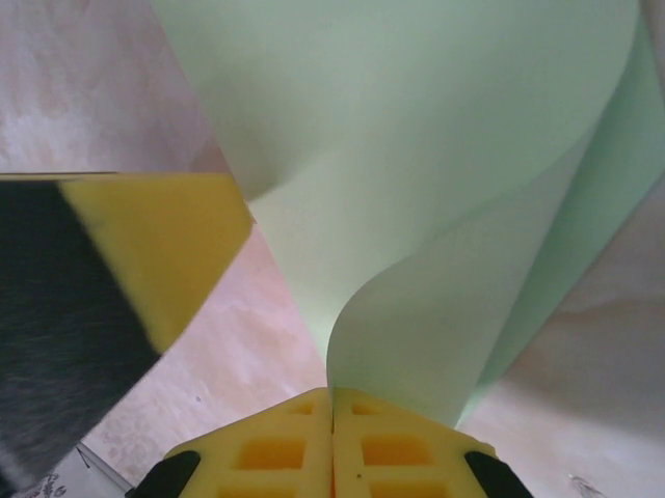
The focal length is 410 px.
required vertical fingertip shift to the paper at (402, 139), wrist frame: Up: 6 cm.
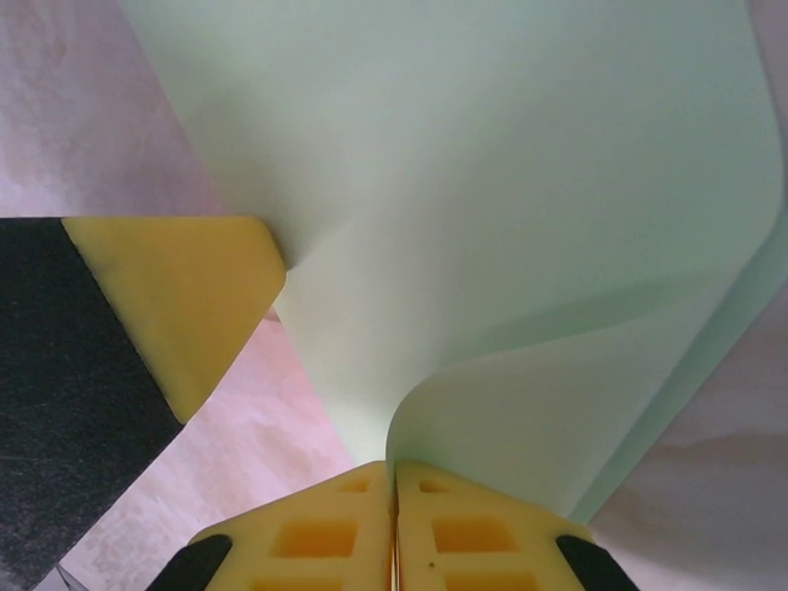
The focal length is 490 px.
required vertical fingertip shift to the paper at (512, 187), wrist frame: Up: 6 cm.
